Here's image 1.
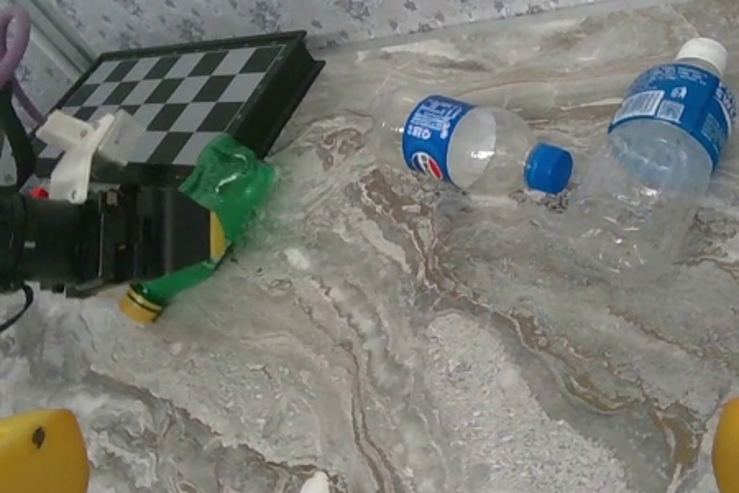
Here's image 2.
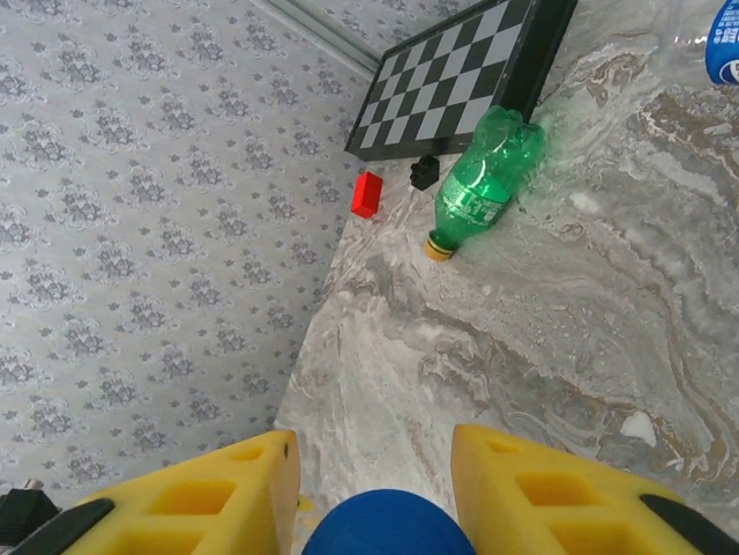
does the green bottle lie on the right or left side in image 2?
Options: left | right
right
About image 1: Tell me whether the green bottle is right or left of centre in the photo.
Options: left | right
left
